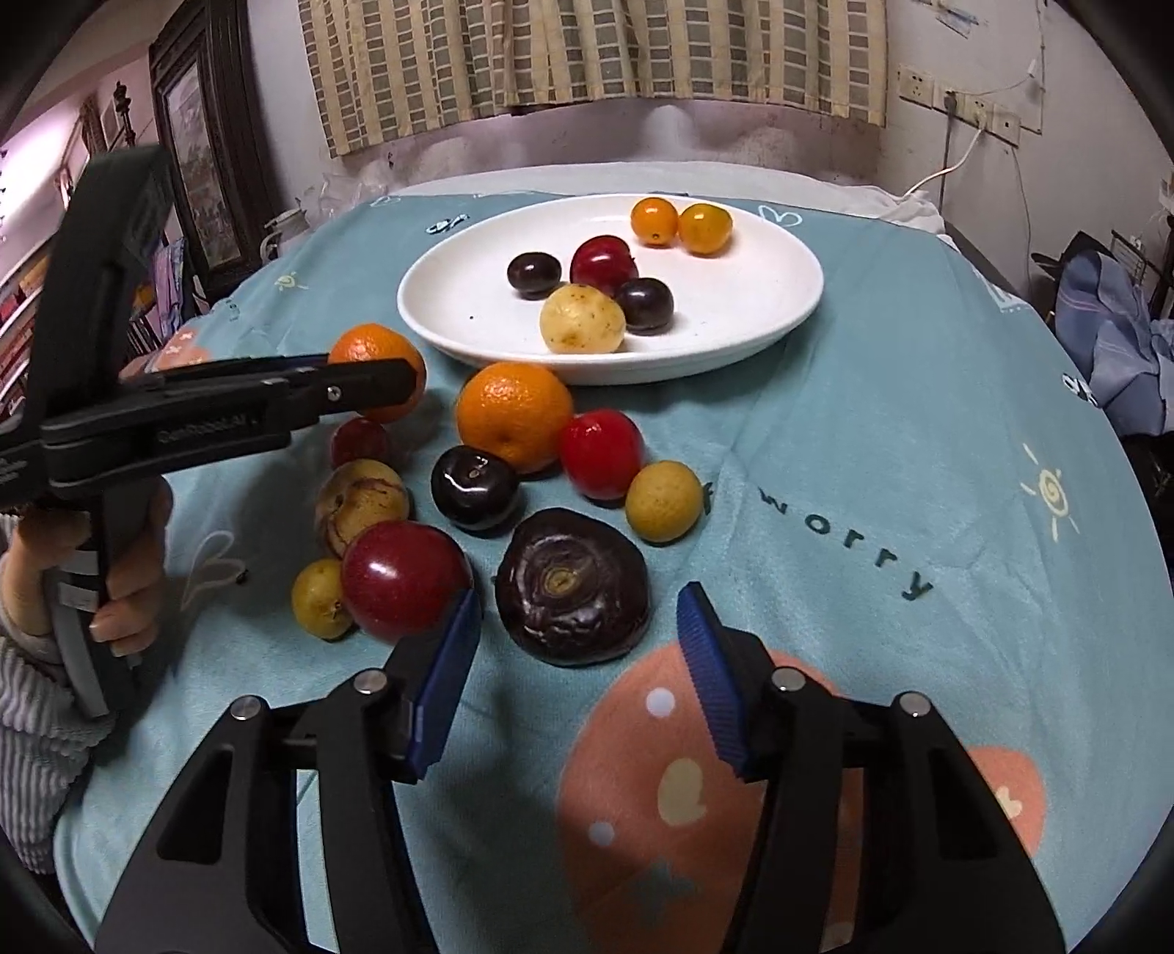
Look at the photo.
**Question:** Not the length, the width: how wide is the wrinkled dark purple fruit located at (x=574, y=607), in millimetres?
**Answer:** Somewhere near 46 millimetres.

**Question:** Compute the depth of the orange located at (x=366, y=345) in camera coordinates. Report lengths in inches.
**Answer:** Depth: 6.4 inches.

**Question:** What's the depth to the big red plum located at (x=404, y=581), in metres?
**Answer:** The big red plum located at (x=404, y=581) sits about 0.115 metres away.

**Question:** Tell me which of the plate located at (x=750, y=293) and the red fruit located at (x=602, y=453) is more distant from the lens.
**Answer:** The farther one is the plate.

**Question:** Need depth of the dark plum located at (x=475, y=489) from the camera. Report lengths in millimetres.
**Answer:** Depth: 147 millimetres.

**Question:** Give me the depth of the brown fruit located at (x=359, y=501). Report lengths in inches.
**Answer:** The camera is 5.8 inches from the brown fruit located at (x=359, y=501).

